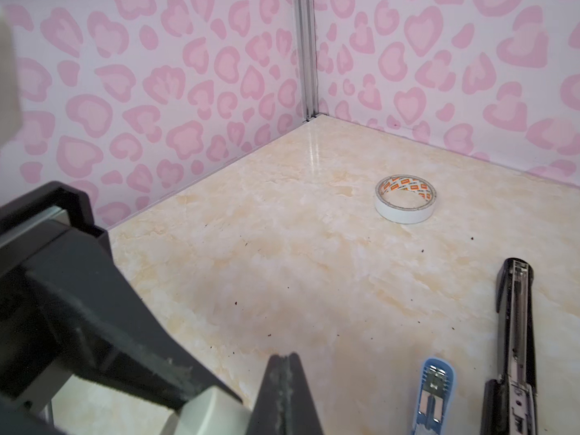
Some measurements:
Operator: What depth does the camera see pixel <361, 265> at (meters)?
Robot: It's about 0.380 m away.
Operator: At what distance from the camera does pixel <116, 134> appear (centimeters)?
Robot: 53.0 cm, roughly.
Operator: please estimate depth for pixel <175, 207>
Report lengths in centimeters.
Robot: About 53.1 cm from the camera.
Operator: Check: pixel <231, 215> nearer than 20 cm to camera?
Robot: no
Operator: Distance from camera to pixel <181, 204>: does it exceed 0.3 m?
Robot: yes
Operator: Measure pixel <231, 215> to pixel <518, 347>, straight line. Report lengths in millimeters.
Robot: Approximately 408 mm.
